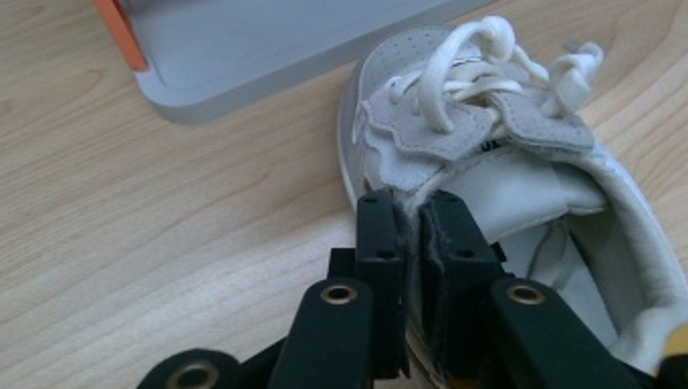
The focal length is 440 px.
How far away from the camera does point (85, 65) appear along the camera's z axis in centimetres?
21.7

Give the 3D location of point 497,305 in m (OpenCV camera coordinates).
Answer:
(0.024, 0.018, 0.068)

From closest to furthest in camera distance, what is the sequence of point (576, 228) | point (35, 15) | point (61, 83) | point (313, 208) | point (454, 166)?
point (454, 166), point (576, 228), point (313, 208), point (61, 83), point (35, 15)

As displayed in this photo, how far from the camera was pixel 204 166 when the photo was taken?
0.610 ft

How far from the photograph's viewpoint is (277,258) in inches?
6.47

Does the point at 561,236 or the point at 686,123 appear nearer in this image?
the point at 561,236

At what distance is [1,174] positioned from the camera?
19.0 centimetres

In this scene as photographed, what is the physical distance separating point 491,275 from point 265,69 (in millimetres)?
152

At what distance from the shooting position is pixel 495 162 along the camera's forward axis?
10.9 centimetres

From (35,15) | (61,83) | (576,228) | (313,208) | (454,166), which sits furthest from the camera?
(35,15)

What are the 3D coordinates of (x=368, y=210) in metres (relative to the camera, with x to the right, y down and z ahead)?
(0.006, 0.004, 0.101)

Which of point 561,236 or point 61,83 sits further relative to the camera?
point 61,83

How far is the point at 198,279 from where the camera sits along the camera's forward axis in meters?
0.163

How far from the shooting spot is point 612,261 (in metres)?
0.115

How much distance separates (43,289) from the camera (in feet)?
0.540

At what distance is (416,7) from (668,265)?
6.36 inches

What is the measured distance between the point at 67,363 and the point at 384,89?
144mm

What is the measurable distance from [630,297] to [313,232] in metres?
0.105

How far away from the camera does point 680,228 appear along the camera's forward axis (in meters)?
0.159

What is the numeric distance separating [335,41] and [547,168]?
128 millimetres

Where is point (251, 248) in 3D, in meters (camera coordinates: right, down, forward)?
(-0.035, 0.021, 0.167)

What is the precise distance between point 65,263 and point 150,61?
0.308ft

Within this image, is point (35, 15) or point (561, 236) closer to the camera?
point (561, 236)
